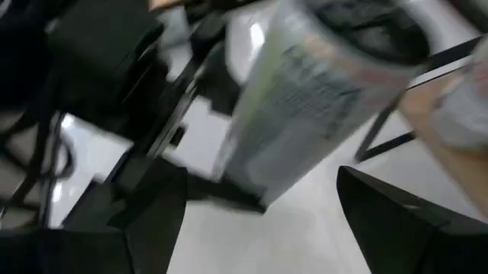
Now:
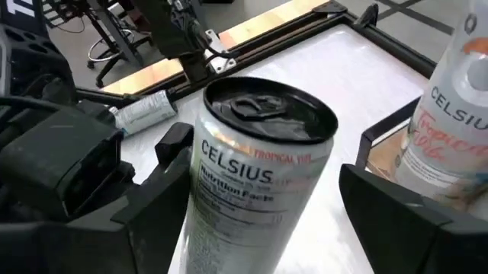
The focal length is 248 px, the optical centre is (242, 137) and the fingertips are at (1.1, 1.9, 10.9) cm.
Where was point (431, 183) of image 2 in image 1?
[477, 130]
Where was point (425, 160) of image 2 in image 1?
[477, 100]
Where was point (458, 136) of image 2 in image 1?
out of view
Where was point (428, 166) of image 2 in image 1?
[479, 107]
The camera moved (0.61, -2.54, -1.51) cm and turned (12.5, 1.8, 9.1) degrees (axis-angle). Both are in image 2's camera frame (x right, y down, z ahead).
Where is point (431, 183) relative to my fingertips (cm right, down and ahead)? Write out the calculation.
Match in image 1: (477, 130)
Lens distortion: small
With the camera's turn undone = (477, 130) rotated by (-12.5, -1.8, -9.1) degrees = (463, 148)
Parallax in y = 148 - 183 = -35 px
Pixels from centre = 148 - 137 = 11 px
Depth = (focal length * move down - pixels from centre * move ahead) / parallax = (248 * (-2.54) - 11 * (-1.51)) / (-35) = (-629.92 - (-16.61)) / (-35) = -613.31 / (-35) = 17.5 cm
Right of the camera: about 13.6 cm
Down from the camera: about 3.3 cm
From the fingertips = (right, down, depth) - fingertips = (13.6, 3.3, 17.5) - (1.1, 1.9, 10.9) = (12.5, 1.4, 6.6) cm
Would closing now pinch that exact spot? no
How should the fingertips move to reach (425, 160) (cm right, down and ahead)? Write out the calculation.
Match in image 1: (477, 100)
Lens distortion: small
With the camera's turn undone = (477, 100) rotated by (-12.5, -1.8, -9.1) degrees = (453, 120)
Parallax in y = 120 - 160 = -40 px
Pixels from centre = 120 - 137 = -17 px
Depth = (focal length * move down - pixels from centre * move ahead) / parallax = (248 * (-2.54) - (-17) * (-1.51)) / (-40) = (-629.92 - 25.67) / (-40) = -655.59 / (-40) = 16.4 cm
Right of the camera = (x - centre x) * depth / focal length = (425 - 242) * 16.4 / 248 = 12.1 cm
Down from the camera = (y - centre y) * depth / focal length = (160 - 137) * 16.4 / 248 = 1.5 cm
From the fingertips = (right, down, depth) - fingertips = (12.1, 1.5, 16.4) - (1.1, 1.9, 10.9) = (11.0, -0.4, 5.5) cm
Would closing now pinch that exact spot? no
